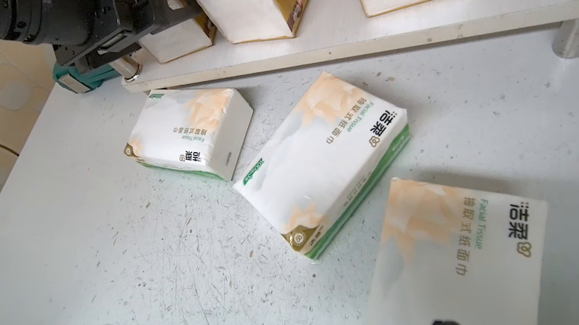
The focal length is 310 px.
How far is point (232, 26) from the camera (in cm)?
31.8
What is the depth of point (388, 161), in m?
0.279
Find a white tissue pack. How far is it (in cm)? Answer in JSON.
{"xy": [190, 130], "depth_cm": 34.3}
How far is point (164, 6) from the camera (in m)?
0.262
